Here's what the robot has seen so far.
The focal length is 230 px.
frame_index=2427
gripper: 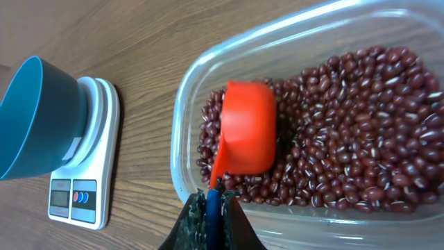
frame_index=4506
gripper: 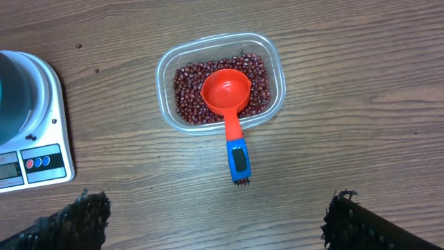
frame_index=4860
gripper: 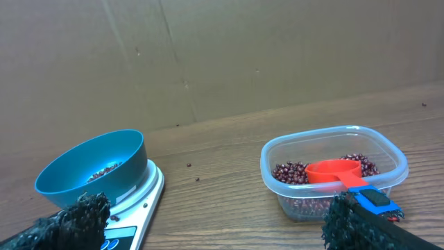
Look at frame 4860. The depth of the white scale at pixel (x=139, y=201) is 0.36 m.
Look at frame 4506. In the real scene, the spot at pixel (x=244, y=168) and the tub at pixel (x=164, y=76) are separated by 0.16 m, point to point.
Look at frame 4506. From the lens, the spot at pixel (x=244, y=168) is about 0.25 m away.
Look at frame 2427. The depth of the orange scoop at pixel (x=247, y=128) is 0.13 m.
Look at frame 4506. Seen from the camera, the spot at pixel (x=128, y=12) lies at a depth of 0.37 m.
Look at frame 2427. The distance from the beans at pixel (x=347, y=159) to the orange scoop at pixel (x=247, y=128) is 0.06 m.
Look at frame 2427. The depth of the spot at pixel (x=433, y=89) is 0.11 m.
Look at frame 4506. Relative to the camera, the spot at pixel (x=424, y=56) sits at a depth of 0.33 m.
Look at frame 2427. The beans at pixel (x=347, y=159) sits 0.13 m from the camera.
